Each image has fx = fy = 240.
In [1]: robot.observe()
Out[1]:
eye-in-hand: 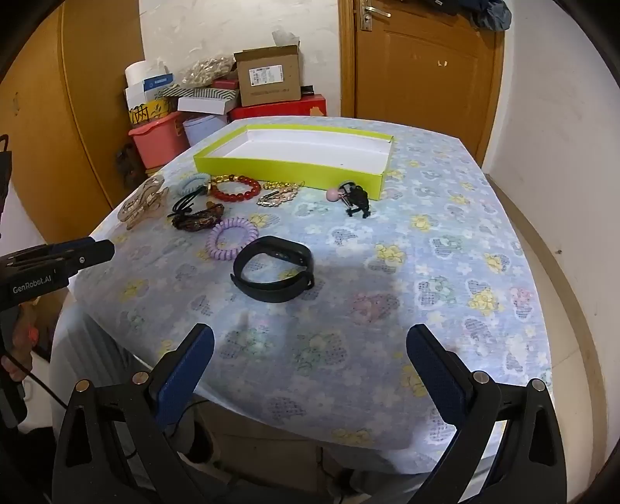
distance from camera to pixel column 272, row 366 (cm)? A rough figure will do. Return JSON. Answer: {"result_cm": 14}
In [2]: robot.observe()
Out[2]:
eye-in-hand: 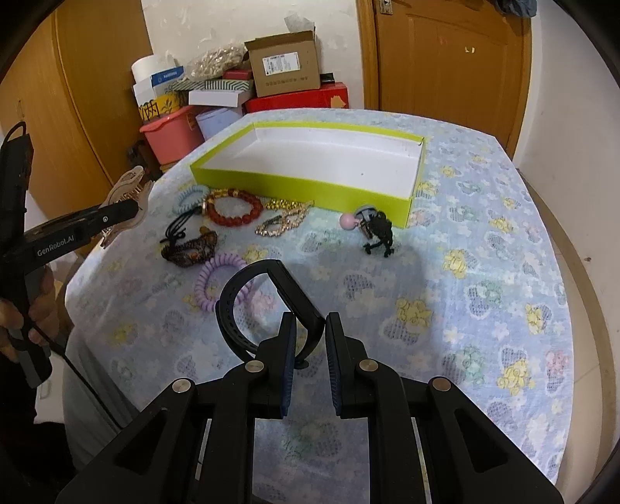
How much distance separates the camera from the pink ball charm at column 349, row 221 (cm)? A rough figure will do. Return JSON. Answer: {"result_cm": 20}
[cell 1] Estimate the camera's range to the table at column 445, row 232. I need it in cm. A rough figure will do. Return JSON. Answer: {"result_cm": 22}
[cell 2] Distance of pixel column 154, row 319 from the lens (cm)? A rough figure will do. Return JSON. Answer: {"result_cm": 17}
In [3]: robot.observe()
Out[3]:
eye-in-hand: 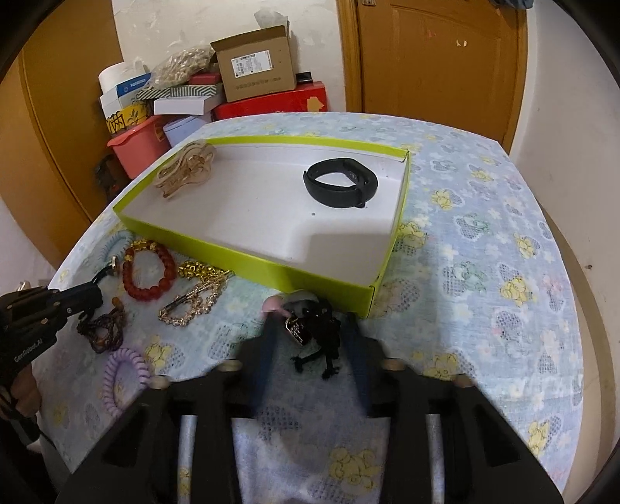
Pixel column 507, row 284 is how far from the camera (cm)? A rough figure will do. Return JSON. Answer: {"result_cm": 13}
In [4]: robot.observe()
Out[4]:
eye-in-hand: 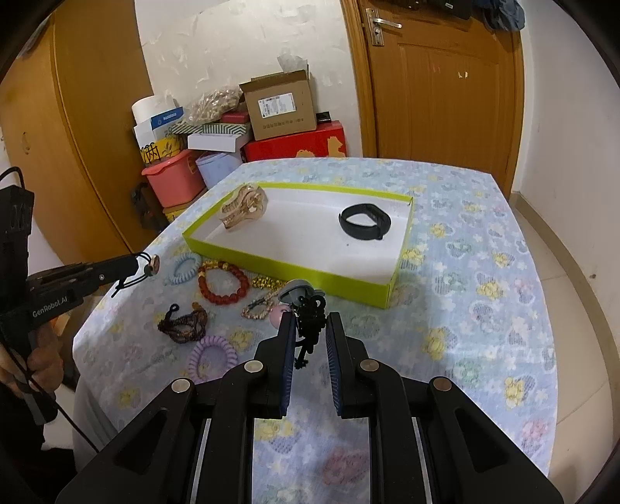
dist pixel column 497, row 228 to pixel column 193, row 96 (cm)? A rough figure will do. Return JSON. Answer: {"result_cm": 121}
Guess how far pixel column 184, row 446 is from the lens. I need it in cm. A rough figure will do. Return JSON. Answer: {"result_cm": 4}
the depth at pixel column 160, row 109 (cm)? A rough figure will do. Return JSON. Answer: {"result_cm": 71}
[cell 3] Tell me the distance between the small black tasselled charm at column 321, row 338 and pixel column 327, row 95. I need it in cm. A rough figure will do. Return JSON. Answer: {"result_cm": 98}
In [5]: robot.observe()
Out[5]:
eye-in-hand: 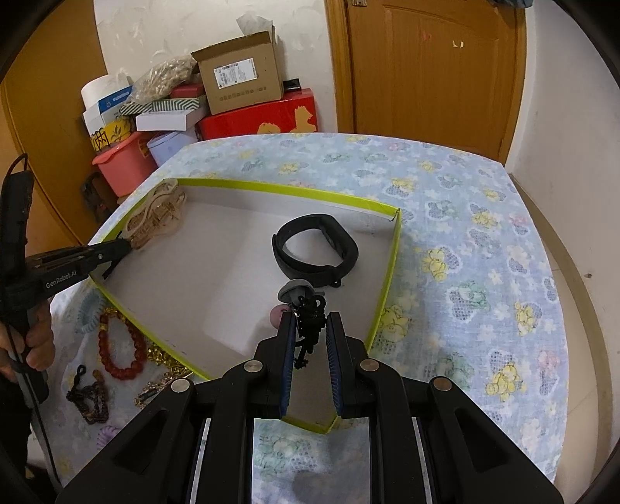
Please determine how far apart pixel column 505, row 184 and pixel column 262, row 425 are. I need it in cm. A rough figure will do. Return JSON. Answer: {"result_cm": 36}
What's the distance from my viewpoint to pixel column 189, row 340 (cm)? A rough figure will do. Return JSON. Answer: {"result_cm": 15}
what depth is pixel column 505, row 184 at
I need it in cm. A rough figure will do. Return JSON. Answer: {"result_cm": 22}
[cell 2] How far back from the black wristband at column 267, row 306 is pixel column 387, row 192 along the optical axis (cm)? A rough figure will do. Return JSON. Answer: {"result_cm": 6}
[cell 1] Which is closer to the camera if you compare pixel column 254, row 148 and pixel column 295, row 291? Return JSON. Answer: {"result": "pixel column 295, row 291"}
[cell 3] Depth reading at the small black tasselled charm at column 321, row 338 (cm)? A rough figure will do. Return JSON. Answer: {"result_cm": 11}
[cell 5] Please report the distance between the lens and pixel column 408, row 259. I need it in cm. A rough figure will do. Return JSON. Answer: {"result_cm": 17}
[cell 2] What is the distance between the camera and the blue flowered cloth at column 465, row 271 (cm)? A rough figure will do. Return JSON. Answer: {"result_cm": 16}
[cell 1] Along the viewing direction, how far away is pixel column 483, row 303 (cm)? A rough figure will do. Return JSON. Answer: {"result_cm": 16}
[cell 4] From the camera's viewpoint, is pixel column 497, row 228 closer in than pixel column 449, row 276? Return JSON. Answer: {"result": false}
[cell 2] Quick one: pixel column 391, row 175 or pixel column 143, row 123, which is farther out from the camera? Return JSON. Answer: {"result": "pixel column 143, row 123"}
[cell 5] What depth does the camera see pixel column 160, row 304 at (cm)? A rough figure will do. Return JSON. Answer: {"result_cm": 17}
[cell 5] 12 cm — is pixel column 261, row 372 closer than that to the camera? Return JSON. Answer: {"result": true}
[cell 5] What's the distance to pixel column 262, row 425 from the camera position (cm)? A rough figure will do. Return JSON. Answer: {"result_cm": 11}
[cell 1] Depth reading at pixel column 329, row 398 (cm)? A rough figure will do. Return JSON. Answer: {"result_cm": 12}
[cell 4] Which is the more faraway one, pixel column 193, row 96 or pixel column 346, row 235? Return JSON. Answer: {"result": "pixel column 193, row 96"}
